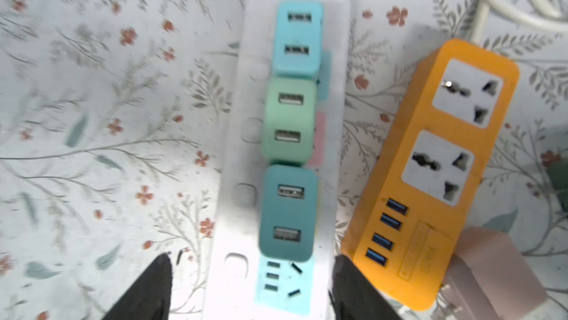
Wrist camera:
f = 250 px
Compare the white power strip at (229, 248) and the orange power strip at (435, 160): which is nearer the fingertips?
The answer is the white power strip.
